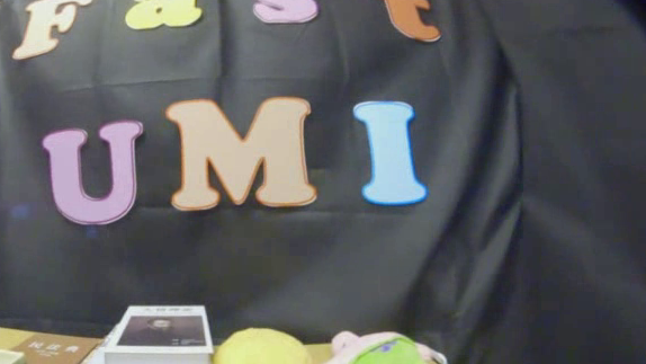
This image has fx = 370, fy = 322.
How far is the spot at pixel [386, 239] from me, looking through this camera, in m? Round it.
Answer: About 1.04 m.
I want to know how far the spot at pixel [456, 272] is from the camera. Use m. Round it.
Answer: About 1.04 m.
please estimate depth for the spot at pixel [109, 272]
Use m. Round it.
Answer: About 0.91 m.
